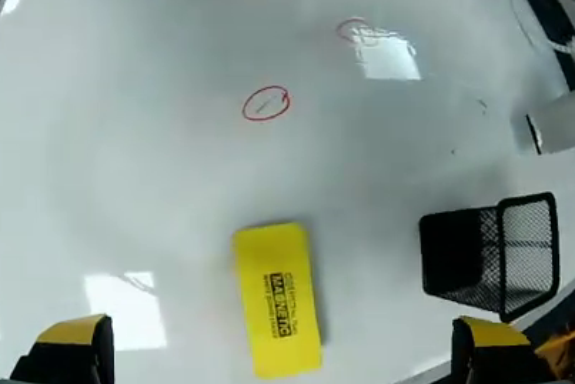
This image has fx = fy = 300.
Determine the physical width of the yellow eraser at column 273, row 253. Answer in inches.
1.8 in
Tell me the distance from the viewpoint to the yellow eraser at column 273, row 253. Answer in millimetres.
196 mm
